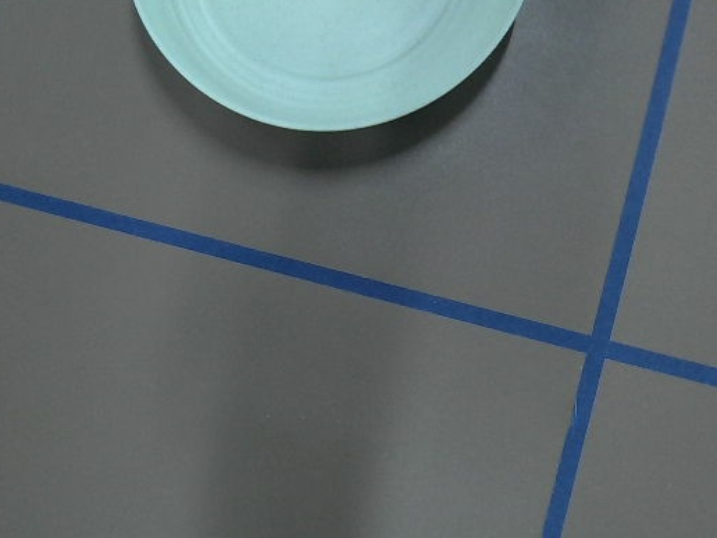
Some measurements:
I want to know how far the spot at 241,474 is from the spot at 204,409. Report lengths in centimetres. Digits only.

4.2

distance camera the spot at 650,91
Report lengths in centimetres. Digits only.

36.9

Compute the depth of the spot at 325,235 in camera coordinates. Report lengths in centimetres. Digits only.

37.0

